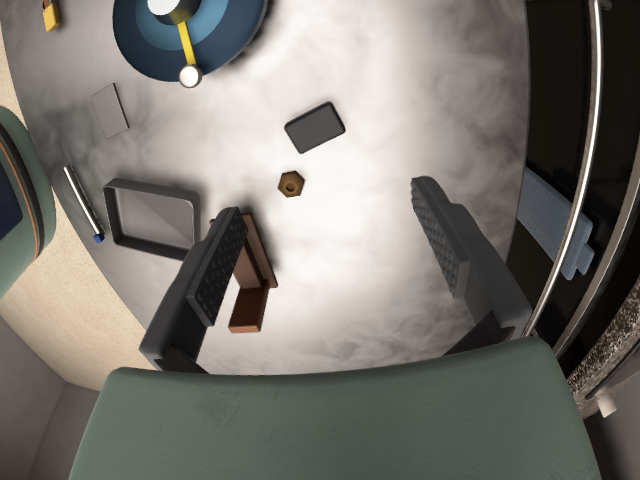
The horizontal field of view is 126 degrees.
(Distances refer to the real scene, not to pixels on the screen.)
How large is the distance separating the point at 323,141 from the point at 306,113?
0.033 meters

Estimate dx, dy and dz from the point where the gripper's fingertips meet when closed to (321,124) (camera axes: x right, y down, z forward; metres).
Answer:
(-0.001, -0.097, 0.136)

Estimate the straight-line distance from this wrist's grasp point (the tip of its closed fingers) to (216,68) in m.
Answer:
0.183

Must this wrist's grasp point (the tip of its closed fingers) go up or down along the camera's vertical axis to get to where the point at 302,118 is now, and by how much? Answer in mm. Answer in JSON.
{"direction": "up", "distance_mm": 103}

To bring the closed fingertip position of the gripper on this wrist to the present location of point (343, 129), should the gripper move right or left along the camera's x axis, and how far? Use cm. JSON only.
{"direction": "right", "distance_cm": 2.1}

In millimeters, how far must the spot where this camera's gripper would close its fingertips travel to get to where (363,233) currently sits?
238

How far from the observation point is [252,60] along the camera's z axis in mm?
246

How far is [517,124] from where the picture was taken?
0.880 feet

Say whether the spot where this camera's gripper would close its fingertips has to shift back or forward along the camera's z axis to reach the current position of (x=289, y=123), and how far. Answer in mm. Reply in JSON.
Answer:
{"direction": "forward", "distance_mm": 137}

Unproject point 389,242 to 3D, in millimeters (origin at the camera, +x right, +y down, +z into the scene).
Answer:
(91, 3, 373)

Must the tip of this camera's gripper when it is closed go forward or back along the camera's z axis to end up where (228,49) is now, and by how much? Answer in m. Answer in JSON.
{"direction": "forward", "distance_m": 0.069}

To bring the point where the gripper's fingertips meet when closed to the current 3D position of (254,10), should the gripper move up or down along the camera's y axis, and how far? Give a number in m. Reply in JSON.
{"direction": "up", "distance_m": 0.174}

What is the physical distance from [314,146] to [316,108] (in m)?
0.039

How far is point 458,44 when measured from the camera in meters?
0.226

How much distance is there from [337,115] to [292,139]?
51 millimetres

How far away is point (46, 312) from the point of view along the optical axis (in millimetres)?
2016

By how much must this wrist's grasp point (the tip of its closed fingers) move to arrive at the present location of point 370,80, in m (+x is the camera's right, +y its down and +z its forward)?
(0.048, -0.143, 0.123)

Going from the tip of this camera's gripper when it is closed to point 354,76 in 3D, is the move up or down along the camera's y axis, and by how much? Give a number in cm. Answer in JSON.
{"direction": "up", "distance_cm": 14.6}

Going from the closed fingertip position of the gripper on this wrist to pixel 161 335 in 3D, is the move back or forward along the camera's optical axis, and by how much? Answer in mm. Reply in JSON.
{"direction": "back", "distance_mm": 62}

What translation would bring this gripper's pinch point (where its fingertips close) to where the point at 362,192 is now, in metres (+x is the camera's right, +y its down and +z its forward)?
(0.047, -0.039, 0.198)
